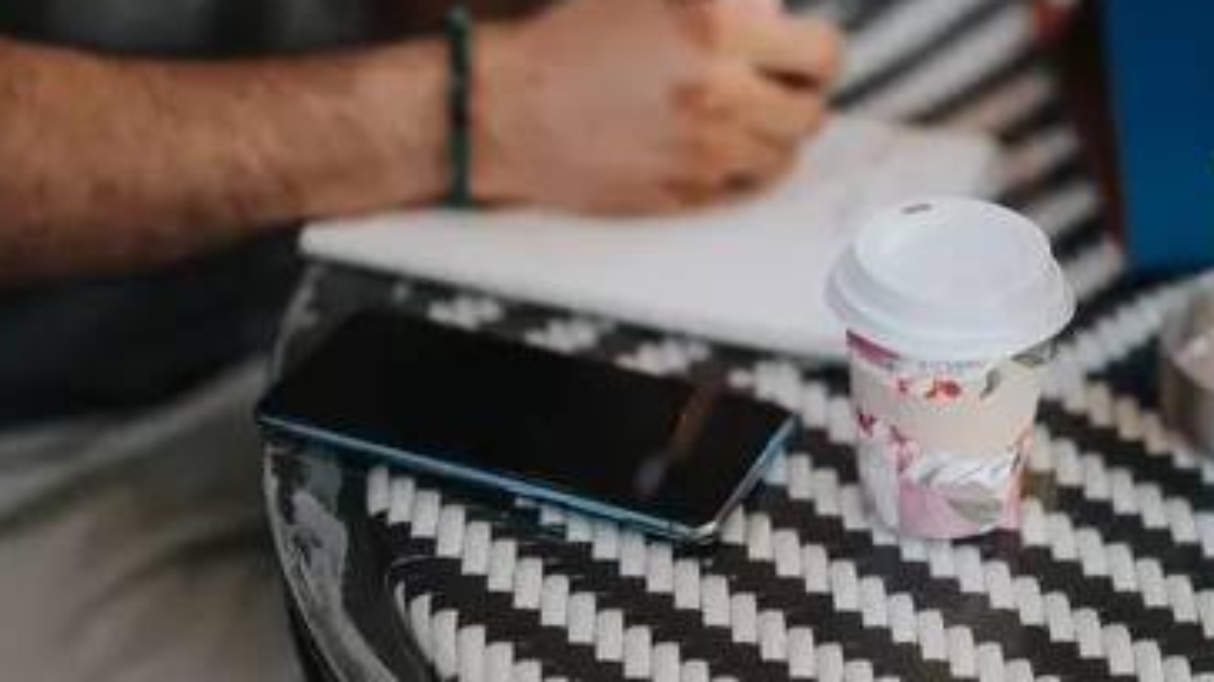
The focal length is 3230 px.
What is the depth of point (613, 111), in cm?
105.2
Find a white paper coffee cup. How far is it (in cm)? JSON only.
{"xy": [948, 359], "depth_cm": 89.4}
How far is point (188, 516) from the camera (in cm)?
110.9
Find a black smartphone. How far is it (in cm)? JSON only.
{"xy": [533, 419], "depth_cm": 95.5}
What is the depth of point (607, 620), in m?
0.90
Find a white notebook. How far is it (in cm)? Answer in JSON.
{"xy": [683, 252], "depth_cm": 104.3}
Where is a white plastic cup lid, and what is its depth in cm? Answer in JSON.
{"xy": [951, 282], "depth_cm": 90.1}
